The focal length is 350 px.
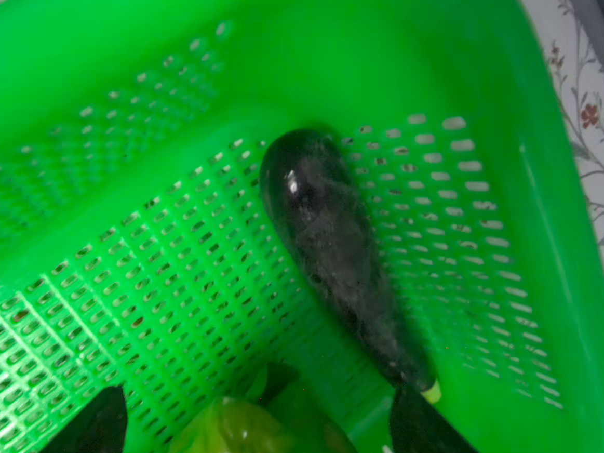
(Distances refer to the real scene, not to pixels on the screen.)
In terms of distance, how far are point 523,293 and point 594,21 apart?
0.740 ft

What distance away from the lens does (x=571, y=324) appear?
13.3 cm

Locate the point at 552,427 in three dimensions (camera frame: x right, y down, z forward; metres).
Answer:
(0.105, 0.079, 0.167)

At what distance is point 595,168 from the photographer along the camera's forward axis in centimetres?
27.0

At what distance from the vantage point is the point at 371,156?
14.5 cm

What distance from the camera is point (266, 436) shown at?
0.13 metres

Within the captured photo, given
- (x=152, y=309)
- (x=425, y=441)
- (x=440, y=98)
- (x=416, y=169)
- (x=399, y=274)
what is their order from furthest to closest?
(x=399, y=274)
(x=152, y=309)
(x=416, y=169)
(x=440, y=98)
(x=425, y=441)

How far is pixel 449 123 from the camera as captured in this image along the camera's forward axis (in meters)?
0.11

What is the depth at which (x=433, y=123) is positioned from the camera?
0.12 metres

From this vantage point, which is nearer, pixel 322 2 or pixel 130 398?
pixel 322 2

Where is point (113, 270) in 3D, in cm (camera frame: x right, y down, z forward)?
(-8.6, 1.9, 15.2)

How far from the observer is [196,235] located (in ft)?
0.54

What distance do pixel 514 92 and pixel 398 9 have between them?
0.122ft

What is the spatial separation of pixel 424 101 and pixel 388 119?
16 mm

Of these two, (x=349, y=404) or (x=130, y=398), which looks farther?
(x=349, y=404)

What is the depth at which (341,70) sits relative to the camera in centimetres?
11.2

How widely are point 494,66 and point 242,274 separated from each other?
13.1cm

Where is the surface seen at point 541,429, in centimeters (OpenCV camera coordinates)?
(10.4, 8.3, 17.3)

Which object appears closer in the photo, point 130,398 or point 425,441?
point 425,441

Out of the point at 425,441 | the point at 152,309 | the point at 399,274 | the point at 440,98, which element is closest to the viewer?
the point at 425,441

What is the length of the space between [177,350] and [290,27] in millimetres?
146

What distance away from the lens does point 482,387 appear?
0.20 metres

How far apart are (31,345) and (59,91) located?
13.3 cm
